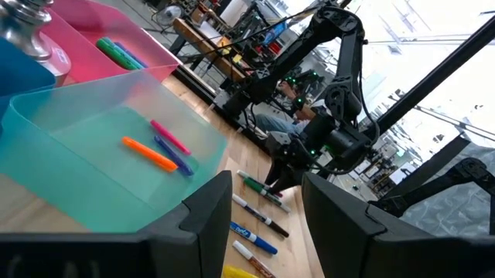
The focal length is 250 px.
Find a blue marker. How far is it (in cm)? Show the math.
Location: (184, 168)
Opposite edges: (154, 136), (190, 175)
Apparent span = √((190 - 154)² + (175 - 136)²) = 53 px
Actual span ≈ 8.8 cm
Distance = focal length × actual span / apparent span = 250 × 8.8 / 53 = 41.5 cm
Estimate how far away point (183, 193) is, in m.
0.364
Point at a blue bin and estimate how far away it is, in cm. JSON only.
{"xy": [26, 77], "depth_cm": 24.5}
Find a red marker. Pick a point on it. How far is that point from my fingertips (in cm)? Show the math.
Where the fingertips would meet: pixel (272, 185), depth ≈ 11.0 cm
Red marker: pixel (160, 128), depth ≈ 43.4 cm
Forward = object depth - fingertip depth = 43.4 - 11.0 = 32.4 cm
Right of the fingertips ≈ -16.4 cm
Down from the fingertips ≈ -4.2 cm
Straight-line distance = √(forward² + right² + down²) = √(32.4² + (-16.4)² + (-4.2)²) = 36.6 cm
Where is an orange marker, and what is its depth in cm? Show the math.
Location: (164, 162)
Opposite edges: (122, 138), (174, 169)
Apparent span = √((174 - 122)² + (169 - 138)²) = 61 px
Actual span ≈ 8.6 cm
Distance = focal length × actual span / apparent span = 250 × 8.6 / 61 = 35.2 cm
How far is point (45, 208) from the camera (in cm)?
21.9
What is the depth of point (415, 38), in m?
3.978
